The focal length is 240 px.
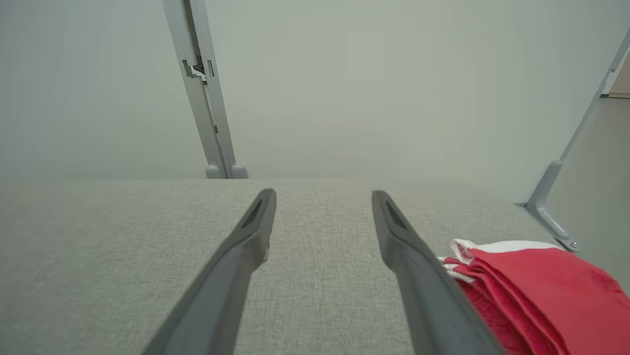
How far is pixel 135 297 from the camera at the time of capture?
19.8cm

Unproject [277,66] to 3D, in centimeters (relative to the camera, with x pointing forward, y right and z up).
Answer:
(54.1, -8.2, 24.5)

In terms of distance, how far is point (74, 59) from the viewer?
518mm

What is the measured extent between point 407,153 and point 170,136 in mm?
626

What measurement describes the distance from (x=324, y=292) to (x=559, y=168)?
85.6 centimetres

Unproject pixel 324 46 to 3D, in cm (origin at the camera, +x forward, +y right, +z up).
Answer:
(52.2, 2.0, 27.9)

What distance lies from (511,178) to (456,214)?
578mm

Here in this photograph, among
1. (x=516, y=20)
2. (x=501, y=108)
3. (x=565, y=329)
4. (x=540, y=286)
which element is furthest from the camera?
(x=501, y=108)

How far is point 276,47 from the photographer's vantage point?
1.712 ft

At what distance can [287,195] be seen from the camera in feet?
1.089

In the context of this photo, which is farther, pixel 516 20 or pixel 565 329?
pixel 516 20

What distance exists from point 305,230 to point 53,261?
252 millimetres

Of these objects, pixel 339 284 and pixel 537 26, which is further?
pixel 537 26

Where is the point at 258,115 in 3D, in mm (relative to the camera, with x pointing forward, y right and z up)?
(599, -138, 149)

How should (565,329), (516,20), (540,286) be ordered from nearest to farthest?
(565,329), (540,286), (516,20)

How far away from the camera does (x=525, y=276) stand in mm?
174

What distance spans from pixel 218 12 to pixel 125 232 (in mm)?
455

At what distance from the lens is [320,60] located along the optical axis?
0.537 metres

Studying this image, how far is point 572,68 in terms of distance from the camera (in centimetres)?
54.8

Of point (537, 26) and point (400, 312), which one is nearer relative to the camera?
point (400, 312)

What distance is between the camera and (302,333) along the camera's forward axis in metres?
0.179

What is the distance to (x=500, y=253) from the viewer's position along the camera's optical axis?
205 millimetres

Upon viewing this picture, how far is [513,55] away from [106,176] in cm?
109.2
